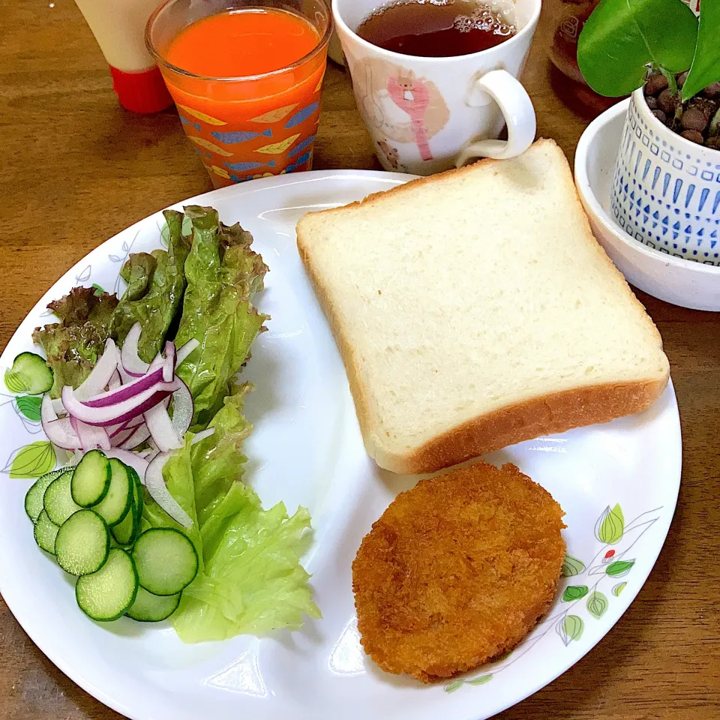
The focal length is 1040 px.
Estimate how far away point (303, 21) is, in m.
0.472
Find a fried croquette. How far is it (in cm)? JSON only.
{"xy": [457, 571], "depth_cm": 34.5}
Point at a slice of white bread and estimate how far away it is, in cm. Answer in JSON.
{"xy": [480, 311], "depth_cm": 41.2}
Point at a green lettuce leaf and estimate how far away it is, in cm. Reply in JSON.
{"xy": [235, 538], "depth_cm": 36.9}
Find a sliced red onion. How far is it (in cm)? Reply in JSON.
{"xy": [118, 408], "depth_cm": 38.1}
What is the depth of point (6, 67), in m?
0.550
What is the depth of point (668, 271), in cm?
40.2
